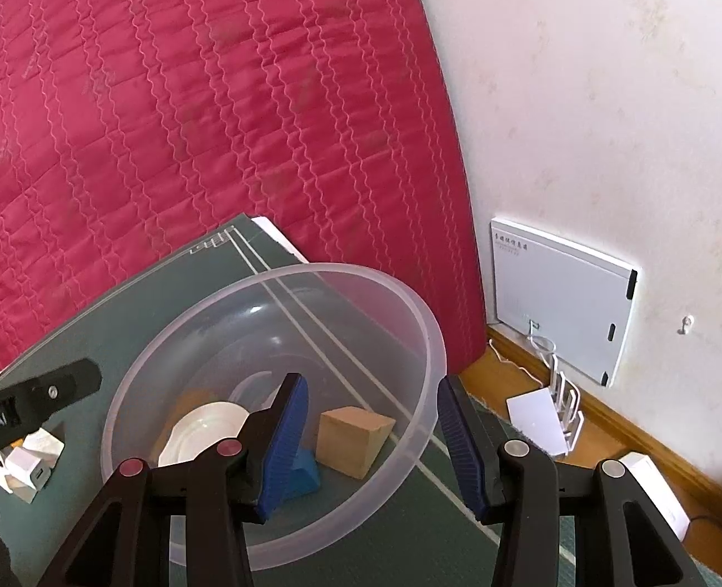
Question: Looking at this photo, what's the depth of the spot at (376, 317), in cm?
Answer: ~24.3 cm

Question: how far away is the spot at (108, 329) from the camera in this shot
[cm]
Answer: ~36.7 cm

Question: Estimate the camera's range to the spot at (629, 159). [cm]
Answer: ~41.5 cm

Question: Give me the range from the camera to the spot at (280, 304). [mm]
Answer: ~277 mm

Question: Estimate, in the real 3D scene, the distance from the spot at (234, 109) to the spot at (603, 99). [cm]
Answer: ~63.6 cm

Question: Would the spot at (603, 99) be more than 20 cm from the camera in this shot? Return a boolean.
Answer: true

